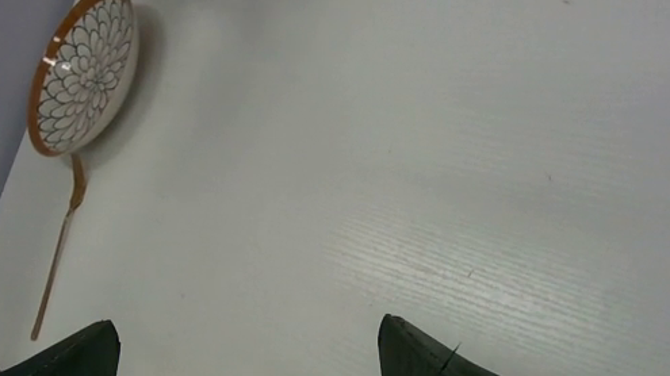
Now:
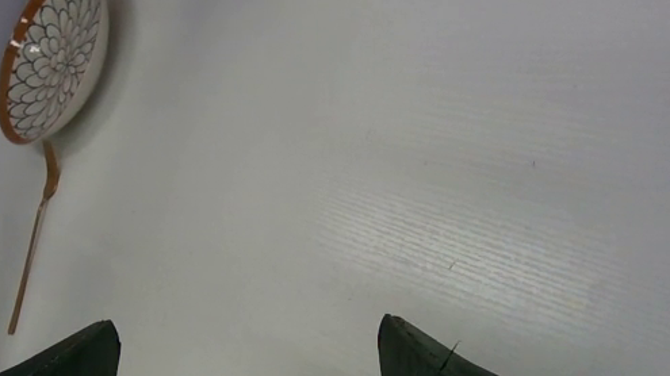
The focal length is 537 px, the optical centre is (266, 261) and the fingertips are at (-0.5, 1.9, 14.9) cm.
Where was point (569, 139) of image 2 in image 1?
[583, 156]
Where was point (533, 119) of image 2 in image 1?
[549, 137]
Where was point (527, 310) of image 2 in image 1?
[542, 315]
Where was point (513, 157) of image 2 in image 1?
[530, 172]
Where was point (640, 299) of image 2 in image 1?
[652, 305]
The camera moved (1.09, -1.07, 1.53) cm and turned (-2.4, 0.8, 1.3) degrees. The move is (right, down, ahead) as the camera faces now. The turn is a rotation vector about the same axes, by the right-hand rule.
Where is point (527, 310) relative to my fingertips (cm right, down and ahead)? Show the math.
Same point in image 1: (542, 315)
Lens distortion: small
Corrected for the turn = (542, 315) rotated by (2.4, -0.8, -1.3) degrees = (533, 286)
Shift in y = 286 − 310 = -24 px
Pixels from centre = 286 − 261 = 25 px
Depth = (focal length × move down − pixels from centre × move ahead) / shift = (537 × (-1.07) − 25 × 1.53) / (-24) = (-574.59 − 38.25) / (-24) = -612.84 / (-24) = 25.5 cm
Right of the camera = (x − centre x) × depth / focal length = (527 − 266) × 25.5 / 537 = 12.4 cm
Down from the camera = (y − centre y) × depth / focal length = (310 − 261) × 25.5 / 537 = 2.3 cm
Offset = (right, down, depth) − fingertips = (12.4, 2.3, 25.5) − (-0.5, 1.9, 14.9) = (12.9, 0.4, 10.6) cm
Is that point where the fingertips would close? no
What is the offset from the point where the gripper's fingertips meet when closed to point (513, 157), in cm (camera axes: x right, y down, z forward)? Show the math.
Same point in image 1: (530, 172)
Lens distortion: small
Corrected for the turn = (530, 172) rotated by (2.4, -0.8, -1.3) degrees = (520, 143)
Shift in y = 143 − 157 = -14 px
Pixels from centre = 143 − 261 = -118 px
Depth = (focal length × move down − pixels from centre × move ahead) / shift = (537 × (-1.07) − (-118) × 1.53) / (-14) = (-574.59 − (-180.54)) / (-14) = -394.05 / (-14) = 28.1 cm
Right of the camera ≈ 13.1 cm
Down from the camera ≈ -5.5 cm
Offset = (right, down, depth) − fingertips = (13.1, -5.5, 28.1) − (-0.5, 1.9, 14.9) = (13.6, -7.4, 13.2) cm
Is that point where the fingertips would close? no
